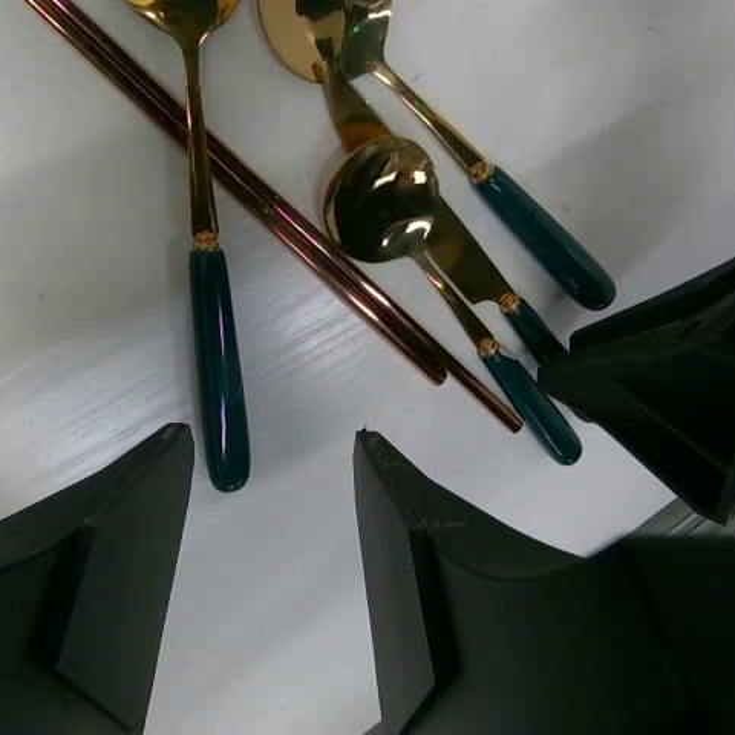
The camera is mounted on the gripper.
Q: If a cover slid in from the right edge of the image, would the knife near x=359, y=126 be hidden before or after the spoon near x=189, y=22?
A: before
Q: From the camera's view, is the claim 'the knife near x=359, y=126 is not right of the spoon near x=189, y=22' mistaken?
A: yes
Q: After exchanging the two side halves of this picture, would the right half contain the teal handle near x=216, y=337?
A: yes
